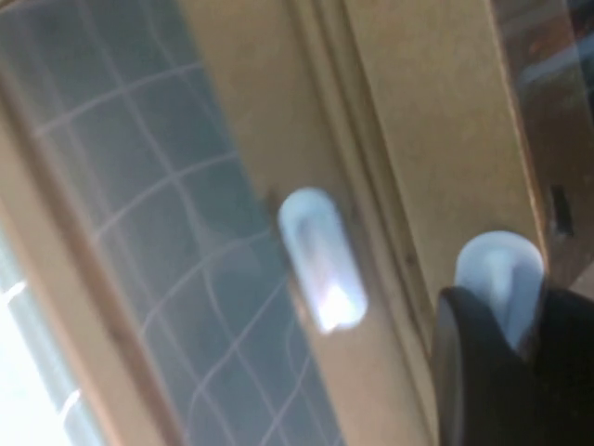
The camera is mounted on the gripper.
Tell me the distance from the viewpoint to point (578, 354). (Unit: centimeters) Return JSON. -> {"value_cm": 9.5}
What's the range from the camera to point (114, 242), in centimeters? Return JSON. -> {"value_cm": 22.3}
Find the distance between point (68, 155) and the camera. (Unit: centimeters) Return JSON. -> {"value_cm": 21.5}
What is the distance between the camera and point (587, 396), in centimeters? Return JSON. -> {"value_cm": 9.2}
Which is farther from the spot the photo was taken from, point (128, 281) or point (563, 345)? Return JSON. -> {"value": "point (128, 281)"}
What depth would a depth sensor at the camera report for point (586, 344), in centimeters? Return JSON. -> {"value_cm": 9.3}
How far does point (114, 242) sit from point (128, 281), in centimeters? Return JSON. -> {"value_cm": 1.6}
